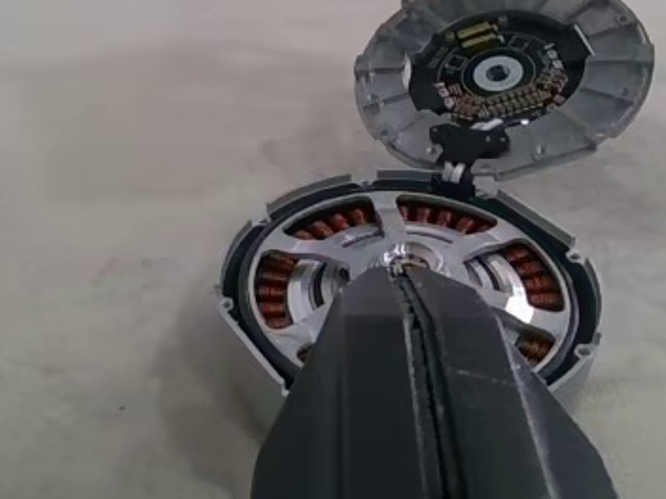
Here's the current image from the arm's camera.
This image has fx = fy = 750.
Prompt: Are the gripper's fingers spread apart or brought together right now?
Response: The gripper is closed, with its fingers brought together and only a thin gap between them.

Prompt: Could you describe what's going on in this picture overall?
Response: A round, opened-up motor with copper windings and a silvery spoked metal part sits on a pale, plain surface. Its cover lies beside it, showing a dark circuit board inside and joined to the body by some wiring. Dark gripper fingers reach in from the bottom toward the middle of the motor.

Prompt: How far is the spot at pixel <226, 65> from me, looking through this camera, in centimetres? A rough figure will do. Reply in plain English.
Response: In this image, the depth of the spot at pixel <226, 65> is roughly 35 centimetres.

Prompt: Of the spot at pixel <574, 155> and the spot at pixel <515, 273>, which has the smaller depth? Reply in plain English.
Response: For the spot at pixel <574, 155> versus the spot at pixel <515, 273>, closer to the camera is the spot at pixel <515, 273>.

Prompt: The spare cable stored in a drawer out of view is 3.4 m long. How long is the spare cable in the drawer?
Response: 3.4 m

Prompt: Depth estimate for the spoked rotor at <523, 297>, please. Use centimetres. A rough figure will do. Reply in plain English.
Response: The spoked rotor at <523, 297> appears at a camera distance of 18 centimetres.

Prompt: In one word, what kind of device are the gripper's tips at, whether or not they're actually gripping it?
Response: Motor

